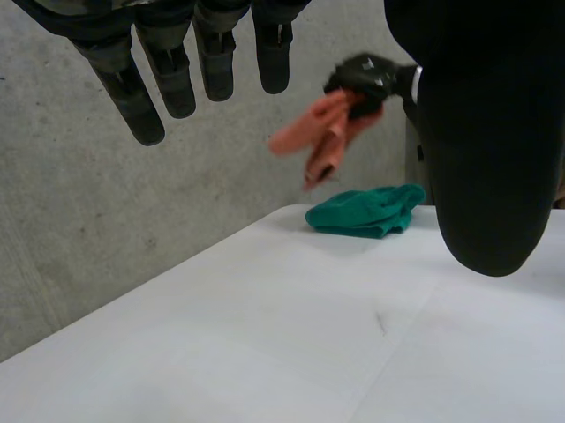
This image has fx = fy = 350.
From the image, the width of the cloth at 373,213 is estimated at 90 millimetres.
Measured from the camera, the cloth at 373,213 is 633 millimetres away.
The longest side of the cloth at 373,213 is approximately 216 millimetres.
